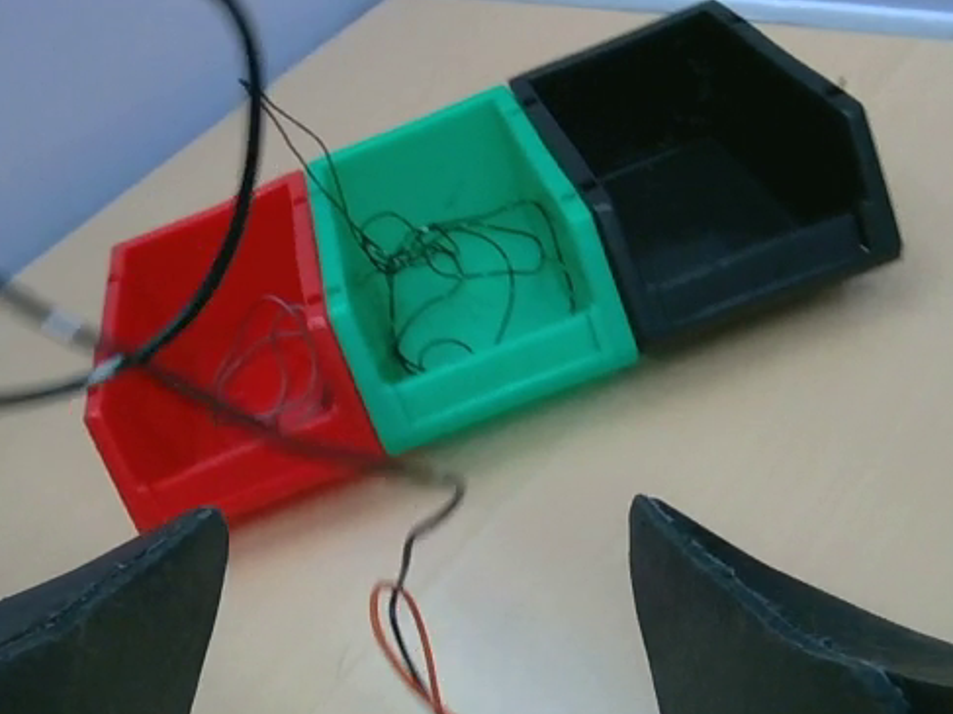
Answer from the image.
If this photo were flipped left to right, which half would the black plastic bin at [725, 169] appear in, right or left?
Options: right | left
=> left
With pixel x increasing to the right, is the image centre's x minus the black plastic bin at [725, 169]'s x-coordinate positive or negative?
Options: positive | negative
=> negative
